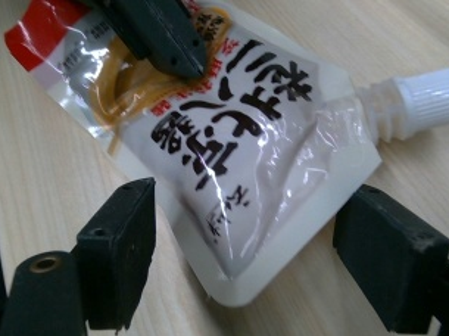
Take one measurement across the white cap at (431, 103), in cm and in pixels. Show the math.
Real size: about 1.7 cm
Endpoints: (426, 74), (435, 126)
Apparent size = sqrt((435 - 426)^2 + (126 - 74)^2) = 53 px
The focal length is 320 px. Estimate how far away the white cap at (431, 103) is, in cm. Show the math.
Distance from the camera = focal length * real size / apparent size = 320 * 1.7 / 53 = 10.3 cm
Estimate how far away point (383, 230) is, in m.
0.071
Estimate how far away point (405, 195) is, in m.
0.106
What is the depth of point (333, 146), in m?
0.097
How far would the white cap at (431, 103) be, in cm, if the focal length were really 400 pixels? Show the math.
Distance from the camera = focal length * real size / apparent size = 400 * 1.7 / 53 = 12.8 cm
